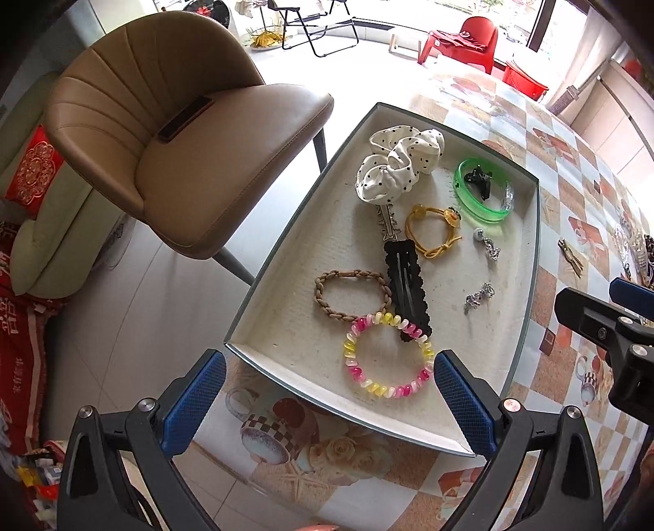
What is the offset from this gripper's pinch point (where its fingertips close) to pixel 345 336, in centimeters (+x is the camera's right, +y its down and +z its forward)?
(1.2, 1.0, 6.4)

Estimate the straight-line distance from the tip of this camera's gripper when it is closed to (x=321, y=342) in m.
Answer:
0.066

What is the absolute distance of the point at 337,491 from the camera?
0.152 m

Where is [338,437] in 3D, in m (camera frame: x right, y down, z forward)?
(0.007, 0.124, 0.170)

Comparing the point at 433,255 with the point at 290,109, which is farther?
the point at 290,109

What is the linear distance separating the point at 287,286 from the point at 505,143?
13.80 inches

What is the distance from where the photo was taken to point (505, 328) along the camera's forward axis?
0.611 feet

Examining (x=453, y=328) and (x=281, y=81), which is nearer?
(x=453, y=328)

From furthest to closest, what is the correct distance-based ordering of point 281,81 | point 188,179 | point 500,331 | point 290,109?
1. point 281,81
2. point 290,109
3. point 188,179
4. point 500,331

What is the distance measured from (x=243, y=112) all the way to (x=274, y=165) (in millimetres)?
193

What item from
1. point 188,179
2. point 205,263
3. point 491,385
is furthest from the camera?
point 205,263

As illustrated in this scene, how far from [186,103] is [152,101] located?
0.106m

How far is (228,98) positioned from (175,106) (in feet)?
0.558

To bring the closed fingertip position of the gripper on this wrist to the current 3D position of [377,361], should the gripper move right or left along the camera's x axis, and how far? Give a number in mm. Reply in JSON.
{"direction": "right", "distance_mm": 38}

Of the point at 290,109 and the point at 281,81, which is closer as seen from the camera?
the point at 290,109

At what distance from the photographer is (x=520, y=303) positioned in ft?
0.578

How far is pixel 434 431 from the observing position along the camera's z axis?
0.169 metres

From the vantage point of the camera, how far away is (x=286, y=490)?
0.153 meters

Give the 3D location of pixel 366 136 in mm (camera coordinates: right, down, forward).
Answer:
(40, -156, 241)

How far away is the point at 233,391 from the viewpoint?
7.25 inches

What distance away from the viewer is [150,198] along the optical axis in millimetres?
412

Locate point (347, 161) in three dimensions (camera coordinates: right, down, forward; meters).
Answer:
(0.017, -0.115, 0.227)

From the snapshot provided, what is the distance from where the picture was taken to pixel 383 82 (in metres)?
1.113

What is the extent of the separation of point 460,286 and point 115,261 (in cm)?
132.8

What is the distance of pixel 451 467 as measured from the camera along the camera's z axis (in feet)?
0.509

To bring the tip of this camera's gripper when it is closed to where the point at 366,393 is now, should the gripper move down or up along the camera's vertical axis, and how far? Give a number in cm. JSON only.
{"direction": "down", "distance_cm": 5.5}

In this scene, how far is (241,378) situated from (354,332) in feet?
0.331
